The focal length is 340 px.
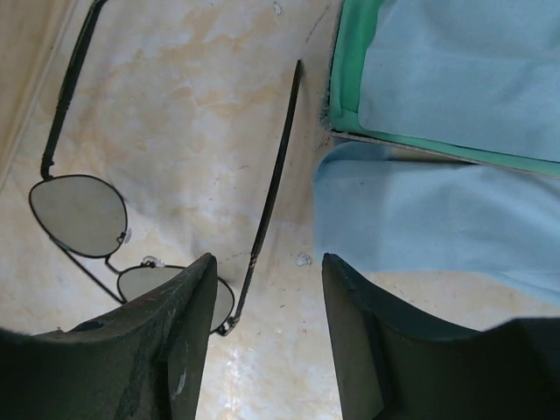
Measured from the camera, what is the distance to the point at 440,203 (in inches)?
6.05

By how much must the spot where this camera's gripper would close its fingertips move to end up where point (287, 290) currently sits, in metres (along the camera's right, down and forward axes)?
(0.008, 0.025, 0.053)

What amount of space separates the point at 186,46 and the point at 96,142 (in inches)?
3.59

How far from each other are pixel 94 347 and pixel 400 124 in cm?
14.2

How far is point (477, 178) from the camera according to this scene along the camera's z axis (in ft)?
0.484

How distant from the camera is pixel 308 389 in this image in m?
0.215

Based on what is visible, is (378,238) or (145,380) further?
(378,238)

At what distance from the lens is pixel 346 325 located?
9.7 centimetres

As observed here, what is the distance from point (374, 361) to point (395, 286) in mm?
116

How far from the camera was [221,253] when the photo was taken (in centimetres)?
21.2

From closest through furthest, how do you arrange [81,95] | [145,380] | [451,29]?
[145,380], [451,29], [81,95]

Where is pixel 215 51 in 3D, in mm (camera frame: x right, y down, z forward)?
(-34, -86, 182)

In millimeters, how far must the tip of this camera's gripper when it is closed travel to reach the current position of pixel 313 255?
48

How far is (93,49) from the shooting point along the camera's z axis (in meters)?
0.208

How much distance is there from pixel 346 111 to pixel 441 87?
0.041 metres

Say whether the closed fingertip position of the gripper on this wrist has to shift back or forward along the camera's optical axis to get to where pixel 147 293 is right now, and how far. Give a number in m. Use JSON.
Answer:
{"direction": "back", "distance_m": 0.051}

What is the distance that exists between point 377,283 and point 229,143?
4.36 inches

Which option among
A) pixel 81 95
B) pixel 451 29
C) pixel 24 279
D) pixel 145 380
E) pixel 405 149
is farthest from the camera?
pixel 24 279

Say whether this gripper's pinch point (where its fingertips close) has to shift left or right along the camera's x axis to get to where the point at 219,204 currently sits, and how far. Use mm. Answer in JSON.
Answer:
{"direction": "left", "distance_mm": 32}

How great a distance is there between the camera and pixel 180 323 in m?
0.089

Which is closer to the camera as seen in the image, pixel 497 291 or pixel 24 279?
pixel 497 291

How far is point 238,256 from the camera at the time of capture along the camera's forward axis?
0.208 meters

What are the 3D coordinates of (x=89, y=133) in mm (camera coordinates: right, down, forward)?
(-126, -53, 225)

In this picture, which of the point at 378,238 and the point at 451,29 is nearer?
the point at 451,29

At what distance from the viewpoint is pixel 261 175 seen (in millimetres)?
190

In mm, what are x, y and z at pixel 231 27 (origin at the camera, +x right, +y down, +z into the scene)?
(-25, -96, 176)

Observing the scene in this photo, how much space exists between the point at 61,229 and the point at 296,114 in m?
0.139
